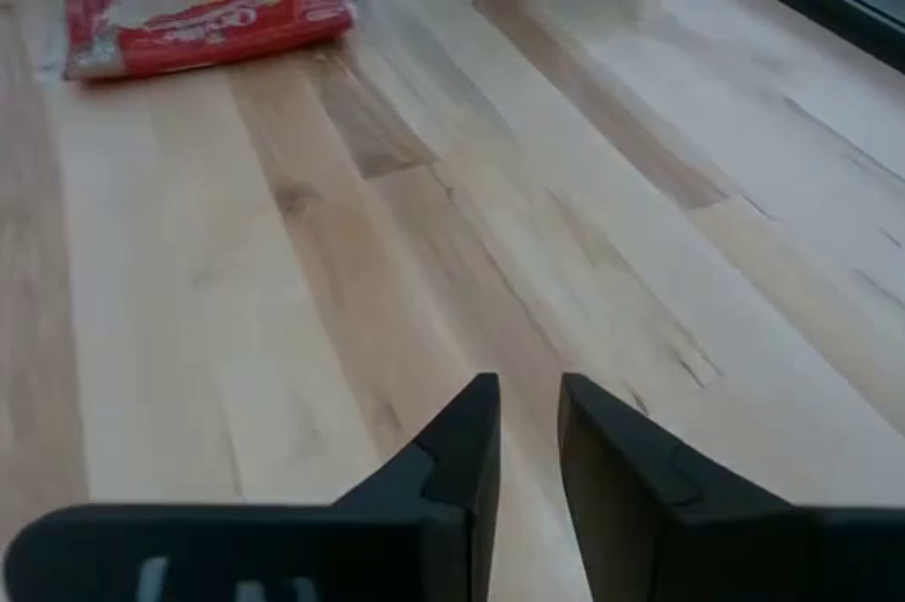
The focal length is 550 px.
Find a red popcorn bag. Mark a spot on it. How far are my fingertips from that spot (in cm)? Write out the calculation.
Where the fingertips would meet: pixel (533, 397), depth ≈ 10.9 cm
Red popcorn bag: pixel (138, 39), depth ≈ 30.3 cm
Ahead = object depth − fingertip depth = 30.3 − 10.9 = 19.4 cm
Right of the fingertips ≈ -20.3 cm
Down from the fingertips ≈ -16.8 cm
Distance = √(ahead² + right² + down²) = √(19.4² + (-20.3)² + (-16.8)²) = 32.7 cm
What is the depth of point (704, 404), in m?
0.201
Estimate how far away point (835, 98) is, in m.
0.334
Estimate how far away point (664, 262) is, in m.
0.244
